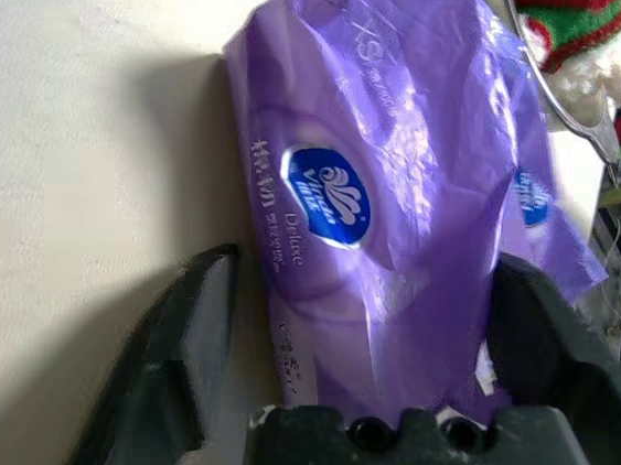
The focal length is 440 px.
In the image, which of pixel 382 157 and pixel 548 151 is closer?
pixel 382 157

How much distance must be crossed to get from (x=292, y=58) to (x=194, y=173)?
40mm

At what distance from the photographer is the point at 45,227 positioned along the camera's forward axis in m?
0.092

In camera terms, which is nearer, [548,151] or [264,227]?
[264,227]

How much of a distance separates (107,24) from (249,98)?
44 millimetres

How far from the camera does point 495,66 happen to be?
0.354 feet

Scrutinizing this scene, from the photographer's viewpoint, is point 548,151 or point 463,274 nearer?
point 463,274

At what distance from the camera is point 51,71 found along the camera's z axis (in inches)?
3.93

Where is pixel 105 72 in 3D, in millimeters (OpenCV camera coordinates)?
(-50, -39, 108)

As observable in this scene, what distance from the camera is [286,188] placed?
3.76 inches

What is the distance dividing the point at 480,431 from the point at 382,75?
0.263 ft

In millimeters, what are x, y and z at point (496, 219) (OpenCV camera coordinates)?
(42, -3, 96)

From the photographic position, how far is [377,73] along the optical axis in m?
0.105

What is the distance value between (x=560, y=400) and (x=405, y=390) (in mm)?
30

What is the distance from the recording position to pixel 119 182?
10.4 centimetres

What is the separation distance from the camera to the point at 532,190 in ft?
0.441

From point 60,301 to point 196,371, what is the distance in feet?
0.120

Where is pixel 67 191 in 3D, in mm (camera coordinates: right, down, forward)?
(-53, -9, 96)

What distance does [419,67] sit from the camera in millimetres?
106

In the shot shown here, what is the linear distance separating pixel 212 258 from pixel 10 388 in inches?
1.78

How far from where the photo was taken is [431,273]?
0.097 m
